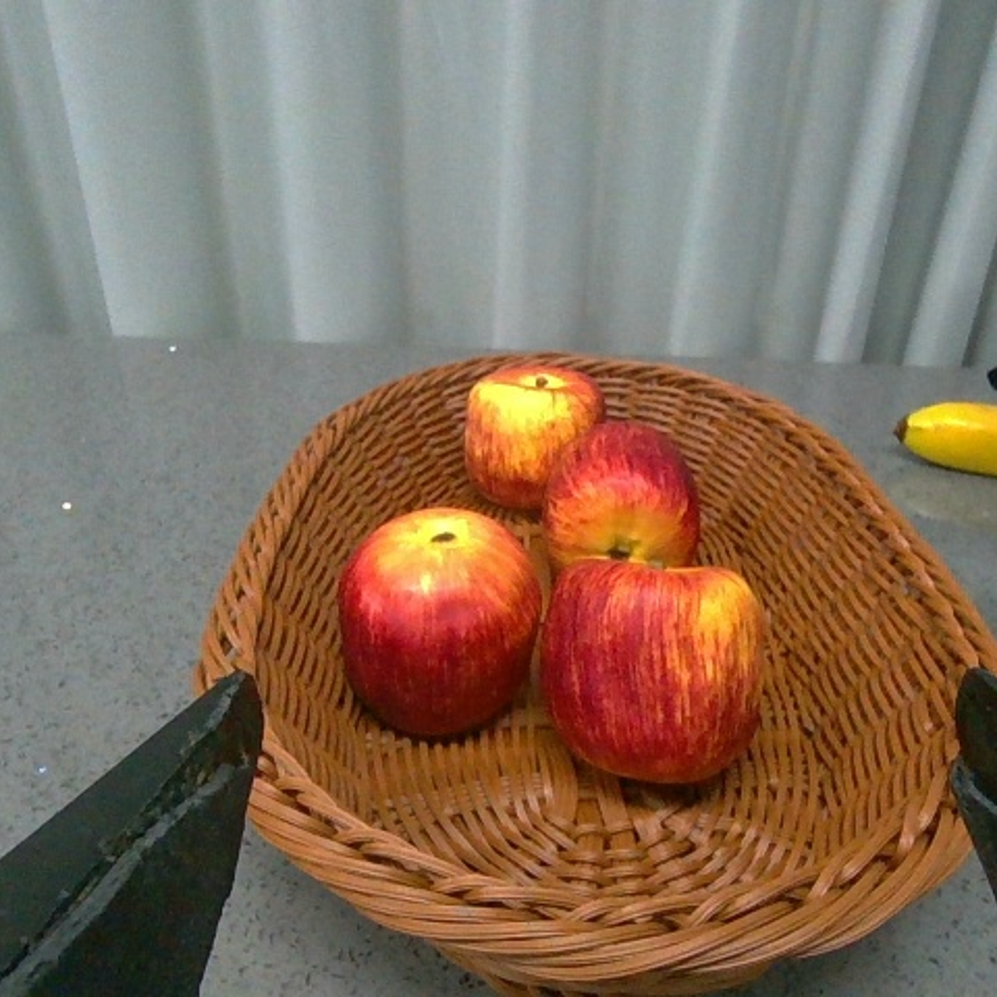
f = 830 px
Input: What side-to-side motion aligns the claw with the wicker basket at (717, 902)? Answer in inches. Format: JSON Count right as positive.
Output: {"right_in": 1.2}
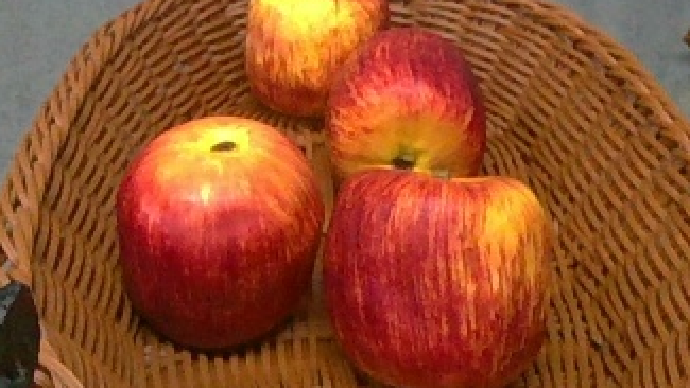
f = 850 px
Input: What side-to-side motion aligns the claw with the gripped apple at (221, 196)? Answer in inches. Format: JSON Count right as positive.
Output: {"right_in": -1.3}
